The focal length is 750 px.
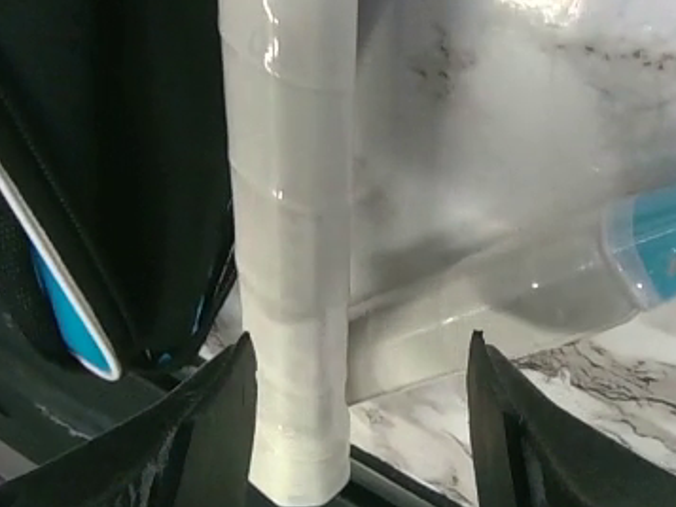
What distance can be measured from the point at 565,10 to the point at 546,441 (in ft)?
0.302

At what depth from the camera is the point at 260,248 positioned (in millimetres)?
157

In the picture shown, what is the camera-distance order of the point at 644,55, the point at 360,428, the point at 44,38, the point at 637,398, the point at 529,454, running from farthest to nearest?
the point at 360,428
the point at 637,398
the point at 44,38
the point at 644,55
the point at 529,454

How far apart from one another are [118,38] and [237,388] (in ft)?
0.291

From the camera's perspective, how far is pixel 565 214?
0.549ft

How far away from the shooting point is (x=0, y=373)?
0.383m

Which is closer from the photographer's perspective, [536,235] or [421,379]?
[536,235]

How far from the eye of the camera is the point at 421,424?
0.761ft

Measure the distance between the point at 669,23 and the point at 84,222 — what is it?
0.141 m

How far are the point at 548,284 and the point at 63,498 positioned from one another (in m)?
0.107

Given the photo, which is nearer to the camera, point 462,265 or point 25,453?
point 462,265

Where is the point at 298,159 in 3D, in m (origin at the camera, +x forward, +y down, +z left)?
(0.142, -0.018, 0.007)

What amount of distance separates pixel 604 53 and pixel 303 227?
0.228 ft

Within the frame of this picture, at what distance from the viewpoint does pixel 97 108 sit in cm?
17.6

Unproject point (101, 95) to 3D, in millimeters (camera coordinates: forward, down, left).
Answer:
(176, -36, 54)

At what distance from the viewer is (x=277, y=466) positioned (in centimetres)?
18.9

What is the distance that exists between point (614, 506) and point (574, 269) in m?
0.086

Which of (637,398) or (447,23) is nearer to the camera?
(447,23)

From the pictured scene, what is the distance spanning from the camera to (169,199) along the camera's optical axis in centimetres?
19.7

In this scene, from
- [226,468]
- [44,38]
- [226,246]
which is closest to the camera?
[226,468]

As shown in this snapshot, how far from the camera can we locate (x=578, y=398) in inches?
7.59

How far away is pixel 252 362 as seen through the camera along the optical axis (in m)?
0.147

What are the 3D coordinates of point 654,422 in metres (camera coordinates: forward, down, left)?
(0.183, 0.043, -0.080)
